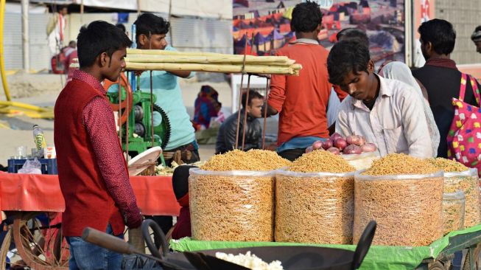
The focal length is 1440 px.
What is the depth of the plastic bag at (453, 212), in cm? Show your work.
Edge pixels: (453, 192), (453, 231)
Real size ≈ 17.2 cm
Size in pixels = 231 - 192 = 39 px
Depth = focal length * real size / size in pixels = 1440 * 17.2 / 39 = 635.1 cm
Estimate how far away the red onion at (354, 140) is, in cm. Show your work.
Edge pixels: (345, 139), (360, 139)
Real size ≈ 7.1 cm
Size in pixels = 360 - 345 = 15 px
Depth = focal length * real size / size in pixels = 1440 * 7.1 / 15 = 681.6 cm
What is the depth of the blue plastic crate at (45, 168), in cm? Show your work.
Edge pixels: (7, 165), (57, 167)
Real size ≈ 35.0 cm
Size in pixels = sqrt((57 - 7)^2 + (167 - 165)^2) = 50 px
Depth = focal length * real size / size in pixels = 1440 * 35.0 / 50 = 1008.0 cm
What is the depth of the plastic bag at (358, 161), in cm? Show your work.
Edge pixels: (342, 157), (379, 154)
Real size ≈ 17.0 cm
Size in pixels = sqrt((379 - 342)^2 + (157 - 154)^2) = 37 px
Depth = focal length * real size / size in pixels = 1440 * 17.0 / 37 = 661.6 cm
